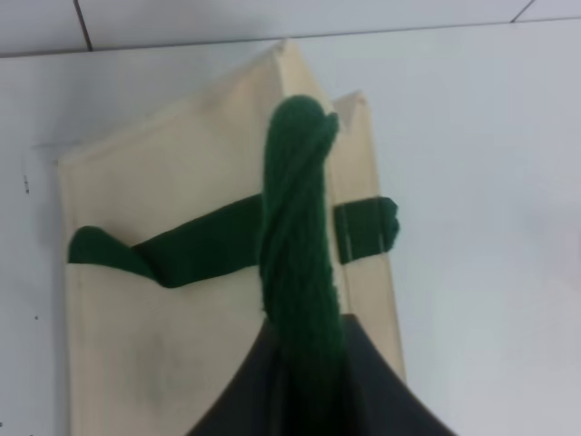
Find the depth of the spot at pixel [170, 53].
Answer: 49.0 centimeters
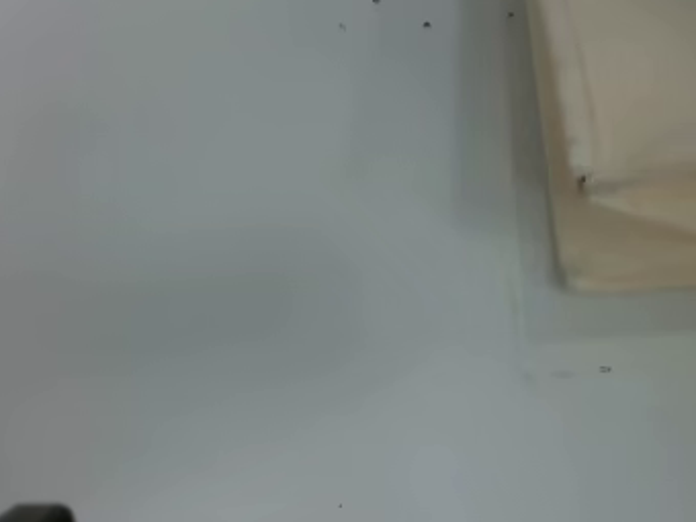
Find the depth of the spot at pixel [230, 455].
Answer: 39.4 centimeters
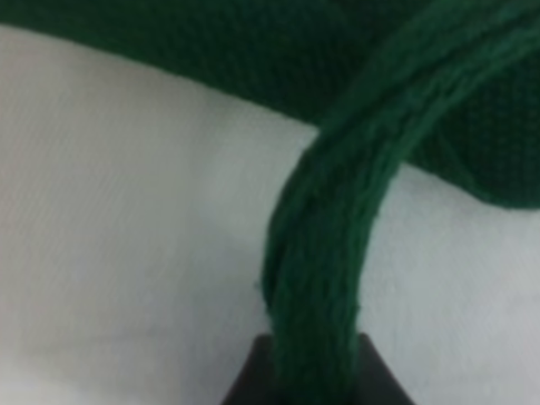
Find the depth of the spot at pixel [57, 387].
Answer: 14.2 centimeters
